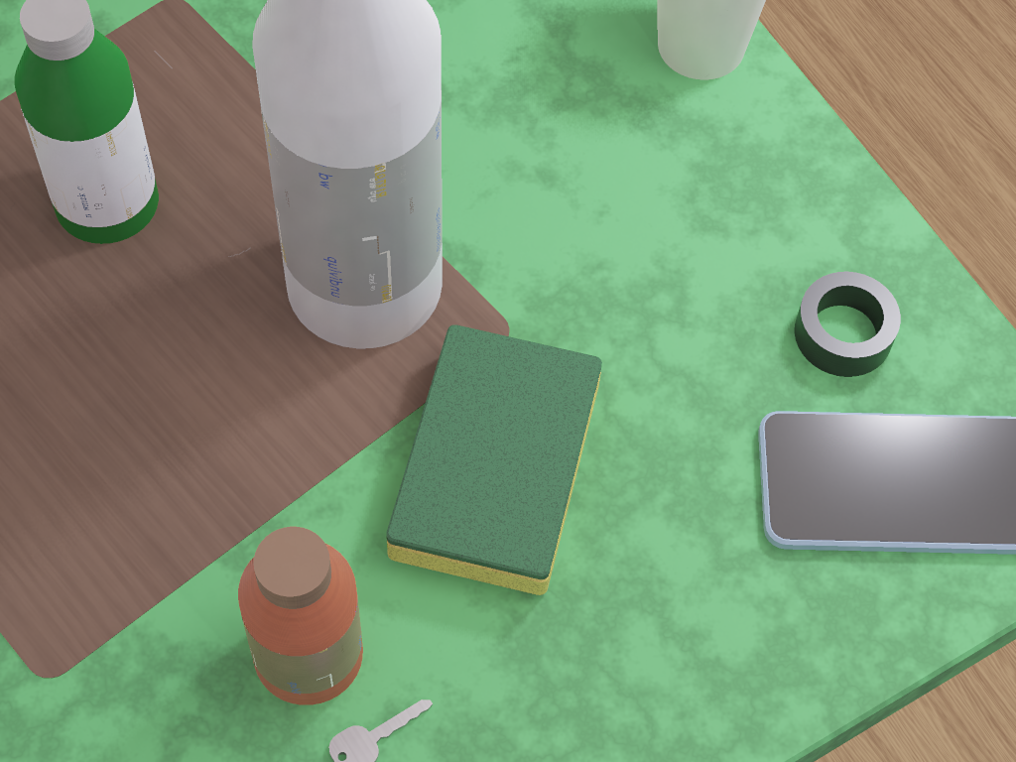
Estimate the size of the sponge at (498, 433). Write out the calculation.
True size ≈ 11.6 cm
Edge pixels: (463, 577), (522, 340)
Size in the image = √((522 − 463)² + (577 − 340)²) = 244 px
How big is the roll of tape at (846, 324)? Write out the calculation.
True size ≈ 5.1 cm
Edge pixels: (831, 373), (863, 275)
Size in the image = √((863 − 831)² + (373 − 275)²) = 103 px
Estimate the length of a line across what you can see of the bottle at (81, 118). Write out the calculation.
True size ≈ 5.0 cm
Edge pixels: (29, 131), (137, 105)
Size in the image = √((137 − 29)² + (131 − 105)²) = 111 px
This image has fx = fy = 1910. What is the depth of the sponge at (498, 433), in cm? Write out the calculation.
Distance = focal length × true size / size in the image = 1910 × 11.6 / 244 = 90.8 cm
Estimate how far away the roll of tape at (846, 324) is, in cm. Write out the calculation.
Distance = focal length × true size / size in the image = 1910 × 5.1 / 103 = 94.6 cm
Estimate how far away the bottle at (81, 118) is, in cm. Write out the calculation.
Distance = focal length × true size / size in the image = 1910 × 5.0 / 111 = 86.0 cm
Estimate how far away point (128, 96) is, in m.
0.868
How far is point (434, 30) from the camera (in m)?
0.766
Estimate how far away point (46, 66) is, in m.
0.836
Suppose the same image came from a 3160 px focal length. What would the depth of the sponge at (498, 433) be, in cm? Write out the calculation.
Distance = focal length × true size / size in the image = 3160 × 11.6 / 244 = 150.2 cm
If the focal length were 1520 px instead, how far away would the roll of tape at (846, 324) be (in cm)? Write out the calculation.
Distance = focal length × true size / size in the image = 1520 × 5.1 / 103 = 75.3 cm
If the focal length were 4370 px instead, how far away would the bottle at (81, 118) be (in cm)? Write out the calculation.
Distance = focal length × true size / size in the image = 4370 × 5.0 / 111 = 196.8 cm
